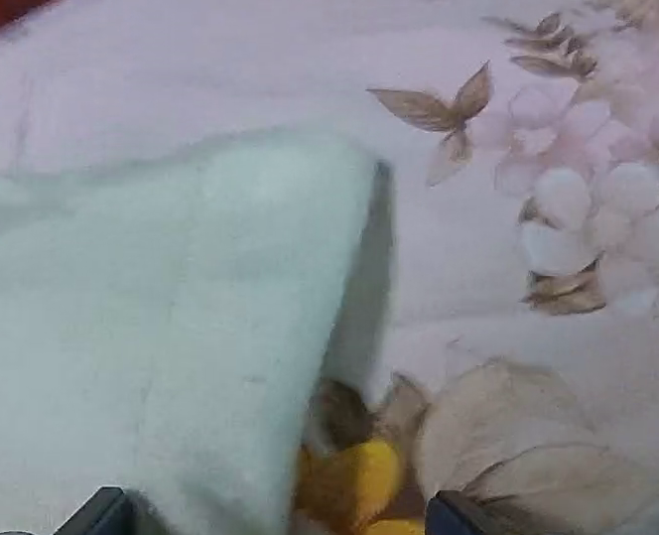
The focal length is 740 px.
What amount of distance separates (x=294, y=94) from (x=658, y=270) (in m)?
0.165

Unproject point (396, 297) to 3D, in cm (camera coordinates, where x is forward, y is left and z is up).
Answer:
(21.5, -1.9, -0.9)

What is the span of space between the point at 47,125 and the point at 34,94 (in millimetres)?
41

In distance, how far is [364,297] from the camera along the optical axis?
0.218 meters

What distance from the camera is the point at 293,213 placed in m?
0.192

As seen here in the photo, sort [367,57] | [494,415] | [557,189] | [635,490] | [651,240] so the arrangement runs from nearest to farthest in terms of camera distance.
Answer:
[635,490]
[494,415]
[651,240]
[557,189]
[367,57]

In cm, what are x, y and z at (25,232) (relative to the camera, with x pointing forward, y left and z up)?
(21.5, 9.4, 1.2)

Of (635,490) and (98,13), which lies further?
(98,13)

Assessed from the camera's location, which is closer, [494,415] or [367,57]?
[494,415]

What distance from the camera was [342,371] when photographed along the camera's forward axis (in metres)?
0.202

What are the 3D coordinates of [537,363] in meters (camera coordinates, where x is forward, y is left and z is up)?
(0.187, -0.055, -0.024)

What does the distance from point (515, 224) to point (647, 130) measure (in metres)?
0.062

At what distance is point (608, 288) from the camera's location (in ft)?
0.644

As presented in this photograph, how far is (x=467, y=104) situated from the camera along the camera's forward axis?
0.872 feet

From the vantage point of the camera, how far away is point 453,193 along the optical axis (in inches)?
9.34

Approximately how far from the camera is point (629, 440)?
16.5 cm

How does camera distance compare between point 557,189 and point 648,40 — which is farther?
point 648,40

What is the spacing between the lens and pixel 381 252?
0.228 meters

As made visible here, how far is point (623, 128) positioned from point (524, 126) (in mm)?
35

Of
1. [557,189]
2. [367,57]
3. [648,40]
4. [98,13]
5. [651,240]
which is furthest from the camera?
[98,13]

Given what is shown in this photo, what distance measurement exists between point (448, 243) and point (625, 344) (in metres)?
0.064

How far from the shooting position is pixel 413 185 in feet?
0.804

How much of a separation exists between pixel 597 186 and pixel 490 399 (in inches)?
3.25
